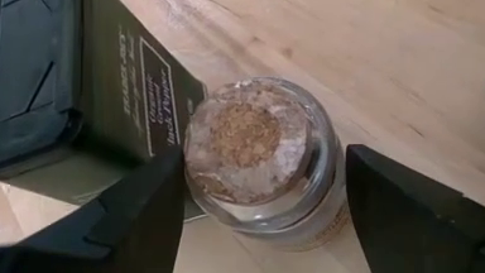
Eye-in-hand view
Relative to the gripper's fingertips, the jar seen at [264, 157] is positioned 0.1 inches to the left, 0.4 inches up and 0.5 inches back.
